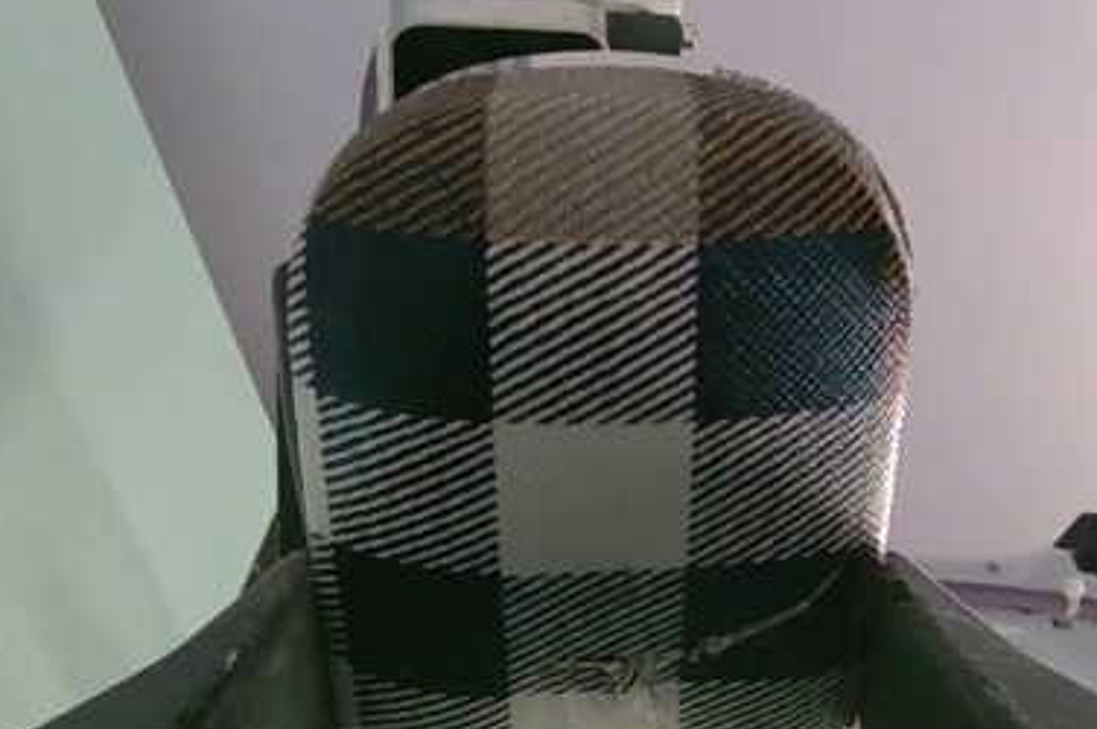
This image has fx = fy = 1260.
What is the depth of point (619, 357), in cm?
11.7
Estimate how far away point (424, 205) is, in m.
0.113
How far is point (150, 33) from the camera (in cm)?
68.2
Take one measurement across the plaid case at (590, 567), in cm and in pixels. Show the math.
True size ≈ 5.9 cm
Edge pixels: (313, 567), (873, 567)
Apparent size = 873 - 313 = 560 px
